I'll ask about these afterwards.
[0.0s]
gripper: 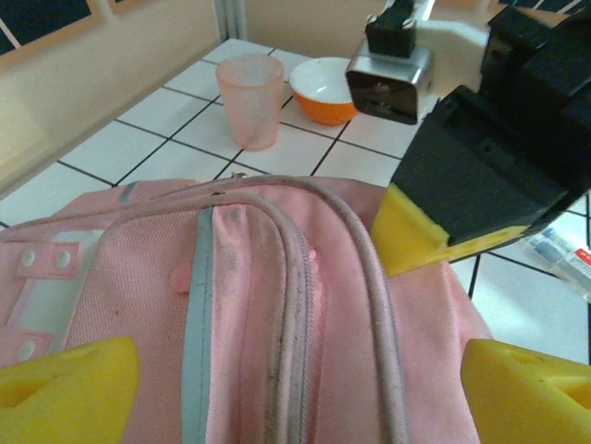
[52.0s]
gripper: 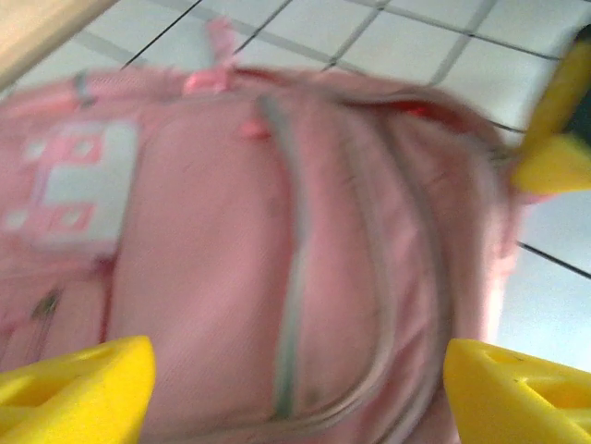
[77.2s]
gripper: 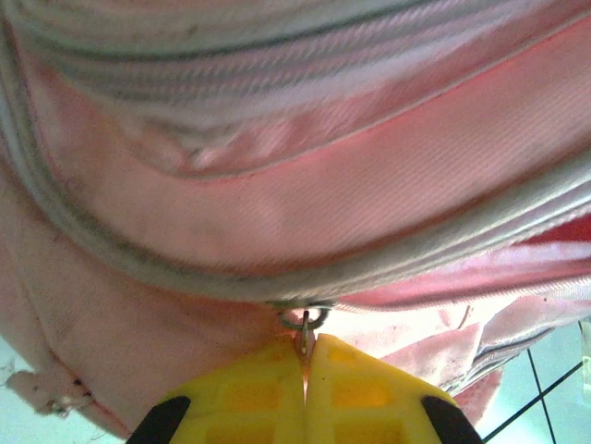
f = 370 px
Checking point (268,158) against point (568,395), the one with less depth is point (268,158).
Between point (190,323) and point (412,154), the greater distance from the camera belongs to point (190,323).
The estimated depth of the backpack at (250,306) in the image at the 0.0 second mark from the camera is 14.8 cm.
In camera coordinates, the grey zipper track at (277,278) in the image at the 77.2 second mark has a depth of 7.9 cm.
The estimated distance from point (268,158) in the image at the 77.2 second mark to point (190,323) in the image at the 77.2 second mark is 4.9 cm.
